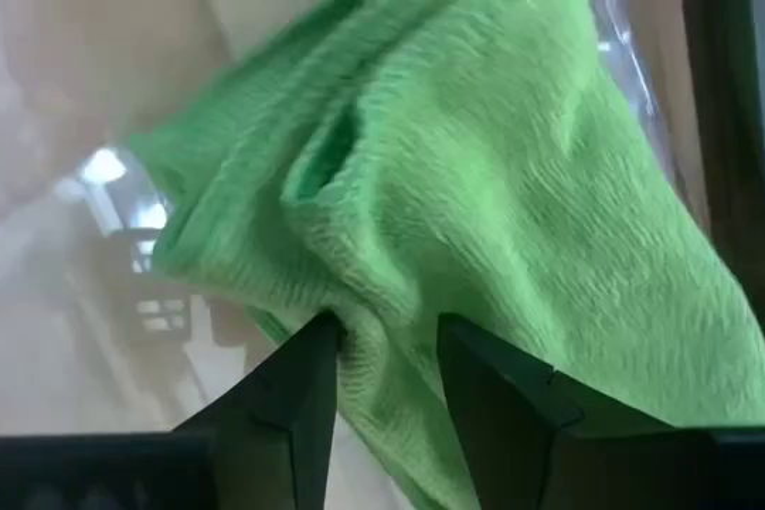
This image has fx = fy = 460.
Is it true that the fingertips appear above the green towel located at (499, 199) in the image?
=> no
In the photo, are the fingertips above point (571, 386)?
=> yes
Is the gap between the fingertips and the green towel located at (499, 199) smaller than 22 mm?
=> no
